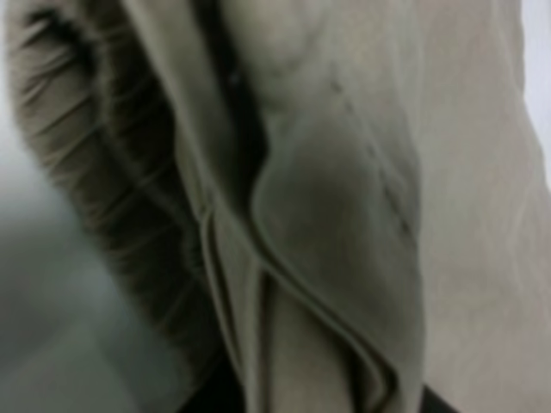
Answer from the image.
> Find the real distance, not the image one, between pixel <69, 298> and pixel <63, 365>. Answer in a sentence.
The distance from pixel <69, 298> to pixel <63, 365> is 0.5 in.
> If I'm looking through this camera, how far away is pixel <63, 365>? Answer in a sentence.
The depth at pixel <63, 365> is 4.3 in.
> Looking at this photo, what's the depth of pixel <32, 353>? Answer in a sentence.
In camera coordinates, pixel <32, 353> has a depth of 4.1 in.
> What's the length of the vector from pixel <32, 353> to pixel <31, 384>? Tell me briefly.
Straight-line distance, pixel <32, 353> to pixel <31, 384>: 0.2 in.
